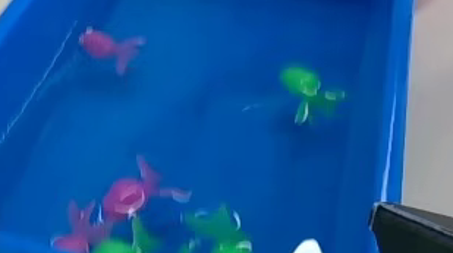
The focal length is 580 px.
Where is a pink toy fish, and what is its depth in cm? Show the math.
Location: (98, 44)
Endpoints: (88, 28), (133, 58)
Span in pixels = √((133 − 88)² + (58 − 28)²) = 54 px
Physical span ≈ 3.3 cm
Distance from the camera = focal length × physical span ÷ span in pixels = 580 × 3.3 ÷ 54 = 35.4 cm
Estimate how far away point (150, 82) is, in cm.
32.9
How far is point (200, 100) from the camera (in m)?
0.320
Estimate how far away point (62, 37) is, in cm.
32.2
